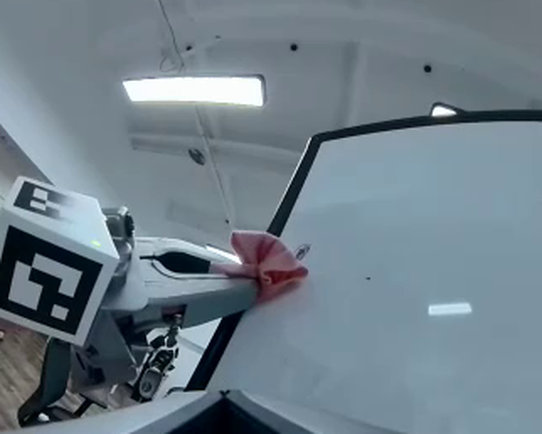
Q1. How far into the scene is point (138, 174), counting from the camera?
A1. 12.0 feet

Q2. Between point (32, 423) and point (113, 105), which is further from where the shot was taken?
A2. point (113, 105)

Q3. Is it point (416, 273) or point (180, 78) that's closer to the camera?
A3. point (416, 273)

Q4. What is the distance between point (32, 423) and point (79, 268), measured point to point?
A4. 6.6 feet

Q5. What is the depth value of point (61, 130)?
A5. 7.7 feet

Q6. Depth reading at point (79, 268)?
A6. 0.3 feet

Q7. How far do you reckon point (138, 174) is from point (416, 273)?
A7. 13.7 feet

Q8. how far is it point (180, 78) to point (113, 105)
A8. 6.5 feet

